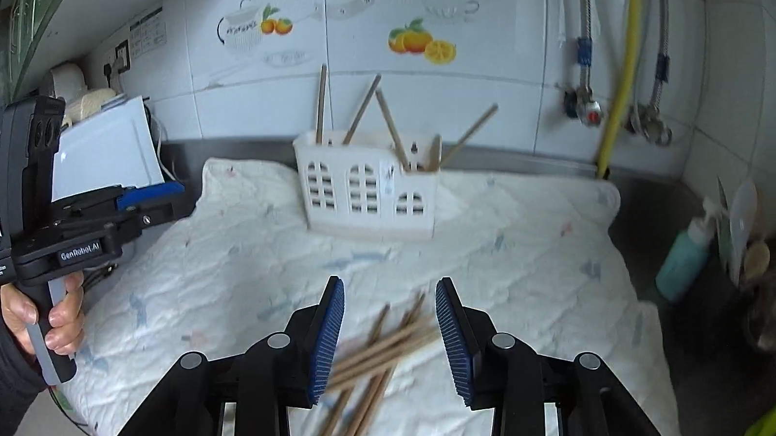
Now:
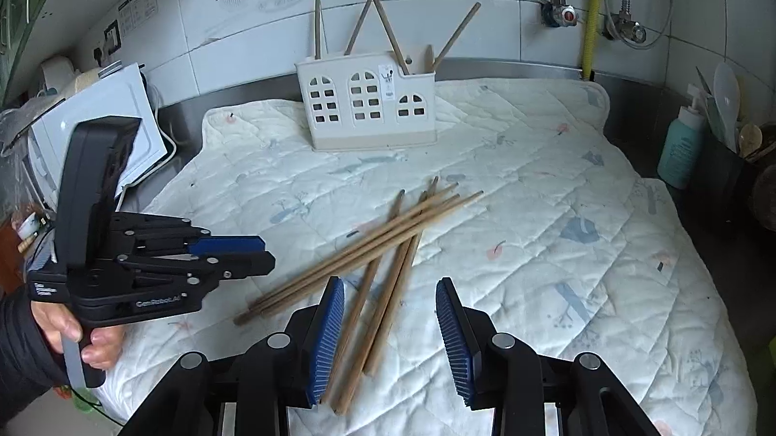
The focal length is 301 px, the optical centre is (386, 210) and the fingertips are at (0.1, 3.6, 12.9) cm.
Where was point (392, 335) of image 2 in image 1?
out of view
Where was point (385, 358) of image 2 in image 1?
out of view
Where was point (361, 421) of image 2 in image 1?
out of view
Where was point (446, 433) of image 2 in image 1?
out of view
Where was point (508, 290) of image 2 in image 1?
[466, 432]
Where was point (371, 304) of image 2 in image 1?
[342, 427]
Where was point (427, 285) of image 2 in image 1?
[391, 417]
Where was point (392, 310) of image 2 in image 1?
out of view
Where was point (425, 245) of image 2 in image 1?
[399, 374]
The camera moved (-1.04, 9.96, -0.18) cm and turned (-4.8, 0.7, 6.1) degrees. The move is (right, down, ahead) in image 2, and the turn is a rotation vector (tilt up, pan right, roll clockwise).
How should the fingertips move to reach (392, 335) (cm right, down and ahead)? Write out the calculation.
In image 1: out of view, so can't triangulate
Estimated depth ≈ 19.5 cm
Right of the camera ≈ 0.4 cm
Down from the camera ≈ 8.6 cm
From the fingertips = (right, down, depth) − fingertips = (0.4, 8.6, 19.5) − (0.1, 3.6, 12.9) = (0.3, 5.0, 6.6) cm
Between the fingers? no
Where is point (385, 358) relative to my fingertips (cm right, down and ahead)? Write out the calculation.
In image 1: out of view, so can't triangulate
Estimated depth ≈ 18.2 cm
Right of the camera ≈ -0.1 cm
Down from the camera ≈ 9.8 cm
From the fingertips = (right, down, depth) − fingertips = (-0.1, 9.8, 18.2) − (0.1, 3.6, 12.9) = (-0.2, 6.2, 5.3) cm
Between the fingers? no
